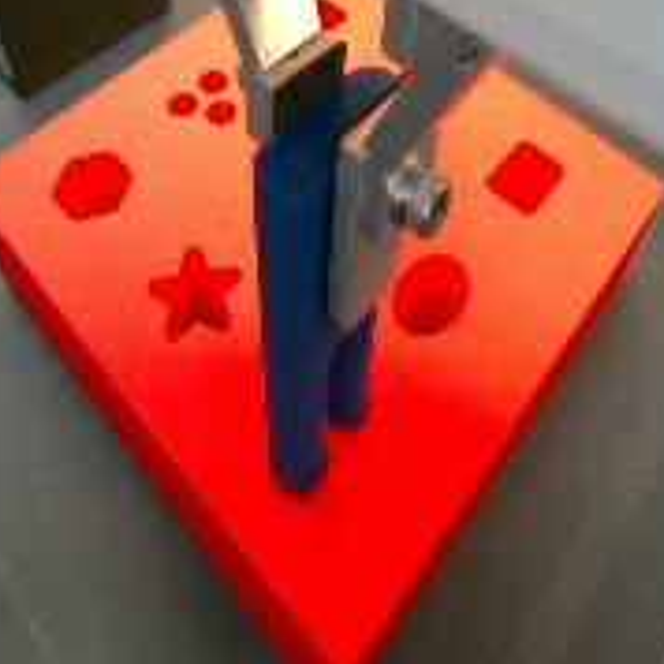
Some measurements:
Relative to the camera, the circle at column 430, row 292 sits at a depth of 26 centimeters.
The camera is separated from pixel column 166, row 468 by 21 centimeters.
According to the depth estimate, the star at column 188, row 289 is 24 centimeters from the camera.
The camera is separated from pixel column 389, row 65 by 31 centimeters.
